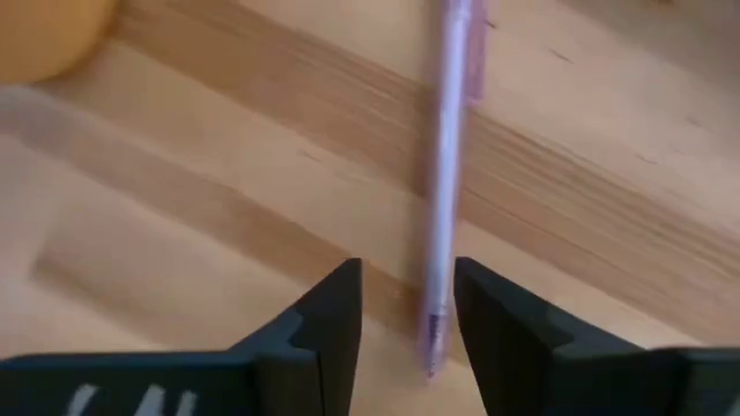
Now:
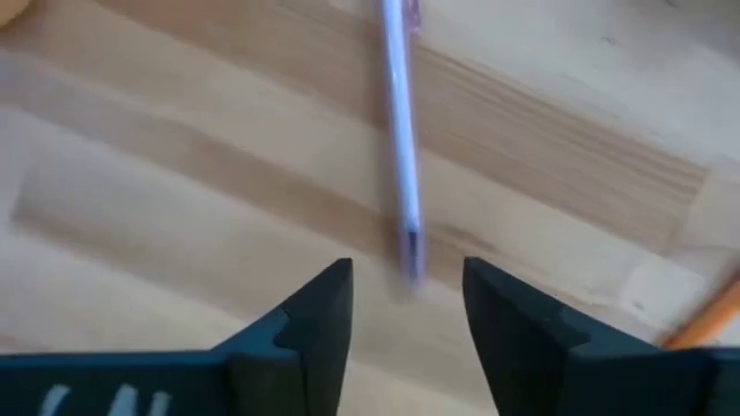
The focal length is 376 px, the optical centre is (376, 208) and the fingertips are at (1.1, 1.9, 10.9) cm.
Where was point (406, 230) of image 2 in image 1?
[428, 311]
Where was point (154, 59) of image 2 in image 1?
[187, 110]
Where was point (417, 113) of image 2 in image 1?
[463, 182]
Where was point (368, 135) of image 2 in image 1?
[404, 203]
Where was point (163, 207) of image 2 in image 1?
[175, 266]
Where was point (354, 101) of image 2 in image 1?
[395, 166]
